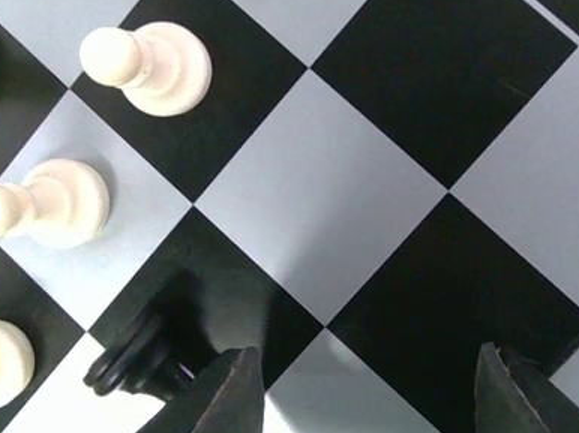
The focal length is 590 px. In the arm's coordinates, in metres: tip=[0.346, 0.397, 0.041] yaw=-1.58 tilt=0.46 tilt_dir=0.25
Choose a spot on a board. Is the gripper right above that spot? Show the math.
Board: pixel (459, 141)
Where the gripper would land: (372, 372)
Offset right in the image ≈ 0.015 m
Offset up in the image ≈ 0.039 m
Image right, in the arm's axes = (cos(yaw), sin(yaw)) = (cos(-1.58), sin(-1.58)) = (-0.009, -1.000)
Image up, in the arm's axes = (-sin(yaw), cos(yaw)) = (1.000, -0.009)
Move = offset right × image right + offset up × image up = 0.015 × (-0.009, -1.000) + 0.039 × (1.000, -0.009) = (0.039, -0.015) m
Target = tip + move = (0.346, 0.397) + (0.039, -0.015) = (0.385, 0.382) m
Distance to move = √(0.039² + (-0.015)²) = 0.042 m
Lined up (within 0.02 m)? 0.042 ≥ 0.02, so no
